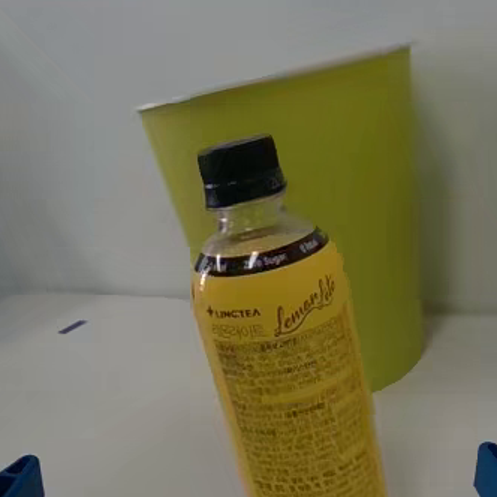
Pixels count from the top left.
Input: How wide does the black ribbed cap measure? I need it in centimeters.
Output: 2.9 cm
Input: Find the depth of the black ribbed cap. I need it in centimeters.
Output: 21.2 cm
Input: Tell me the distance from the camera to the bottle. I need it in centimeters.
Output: 21.1 cm
